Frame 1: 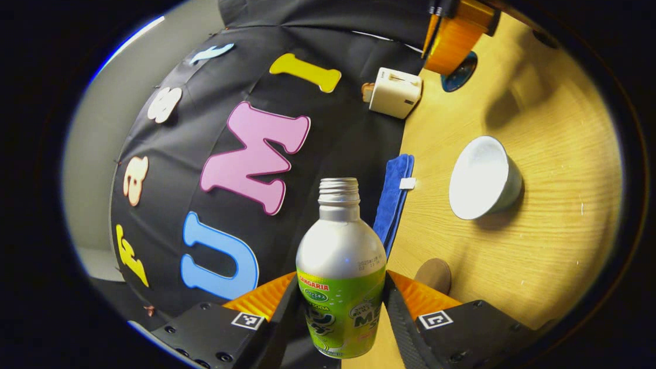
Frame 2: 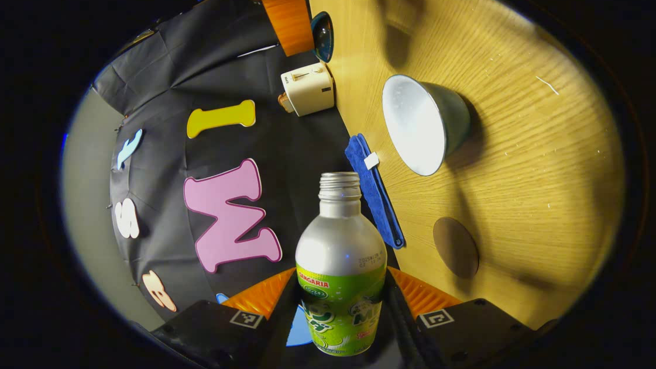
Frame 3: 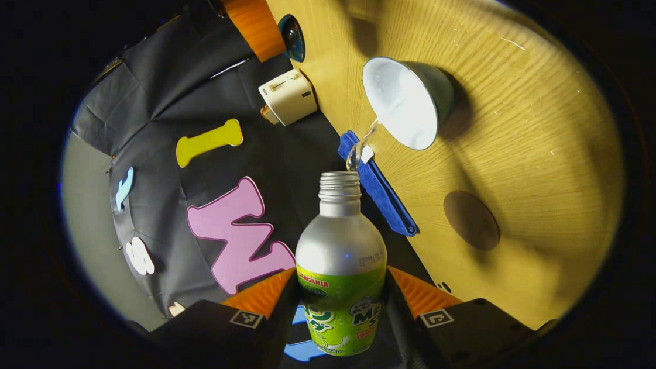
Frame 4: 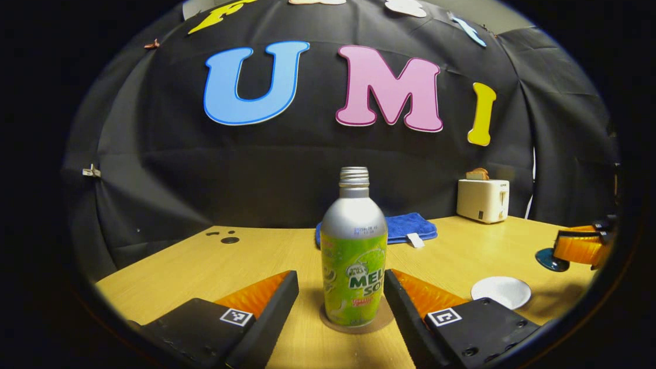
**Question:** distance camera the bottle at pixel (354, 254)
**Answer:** about 0.143 meters

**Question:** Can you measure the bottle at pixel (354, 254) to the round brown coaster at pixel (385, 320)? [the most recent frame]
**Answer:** about 0.126 meters

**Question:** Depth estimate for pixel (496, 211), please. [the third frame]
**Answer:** about 0.133 meters

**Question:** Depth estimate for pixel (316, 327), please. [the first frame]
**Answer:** about 0.101 meters

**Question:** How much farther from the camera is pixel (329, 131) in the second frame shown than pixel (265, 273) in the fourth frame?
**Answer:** 0.360 meters

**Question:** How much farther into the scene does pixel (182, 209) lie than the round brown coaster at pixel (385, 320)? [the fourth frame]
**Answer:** about 0.333 meters

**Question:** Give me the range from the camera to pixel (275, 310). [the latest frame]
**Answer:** about 0.087 meters

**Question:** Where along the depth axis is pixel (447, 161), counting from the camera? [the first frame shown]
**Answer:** about 0.297 meters

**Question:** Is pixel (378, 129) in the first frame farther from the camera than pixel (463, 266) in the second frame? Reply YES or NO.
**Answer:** YES

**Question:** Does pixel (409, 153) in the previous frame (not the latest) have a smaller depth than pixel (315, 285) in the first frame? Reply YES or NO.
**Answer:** NO

